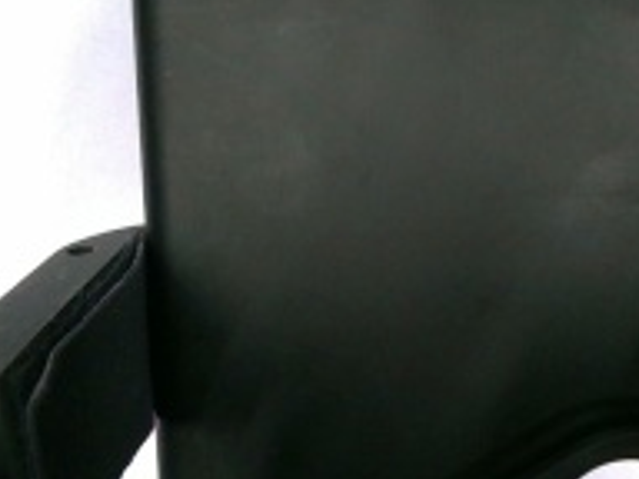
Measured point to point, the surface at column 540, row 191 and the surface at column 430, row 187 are 1.2 centimeters apart.
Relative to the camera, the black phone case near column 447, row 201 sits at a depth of 7.9 centimeters.
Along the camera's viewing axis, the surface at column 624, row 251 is 7.9 centimeters out.
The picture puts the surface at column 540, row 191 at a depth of 7.8 centimeters.
